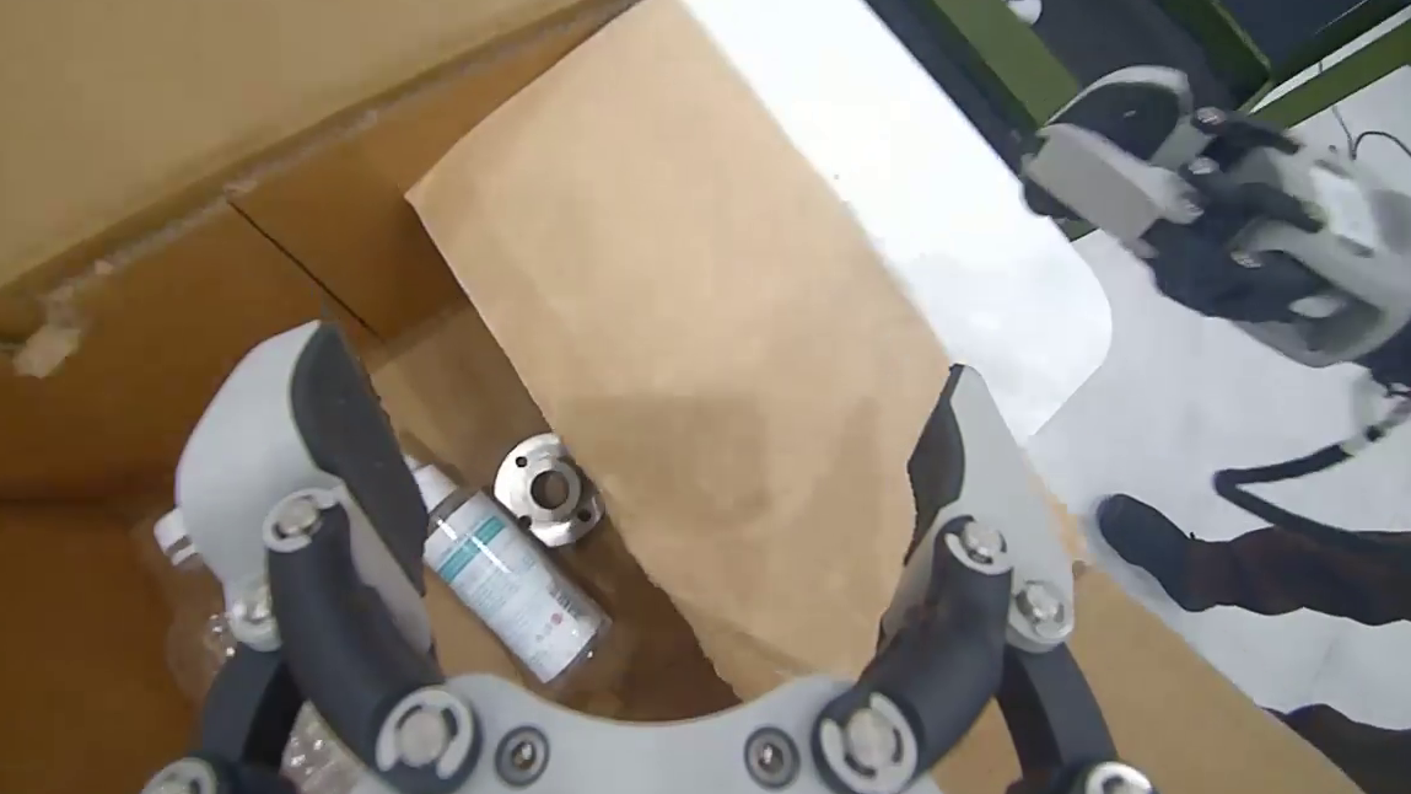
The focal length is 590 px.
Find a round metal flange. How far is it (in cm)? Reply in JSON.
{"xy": [540, 483], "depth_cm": 29.7}
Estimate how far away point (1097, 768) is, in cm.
6.4
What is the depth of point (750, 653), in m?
0.182
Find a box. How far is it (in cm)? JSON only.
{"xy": [278, 10], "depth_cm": 15.3}
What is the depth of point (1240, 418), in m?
1.138
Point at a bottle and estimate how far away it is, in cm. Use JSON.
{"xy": [491, 564], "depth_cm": 25.6}
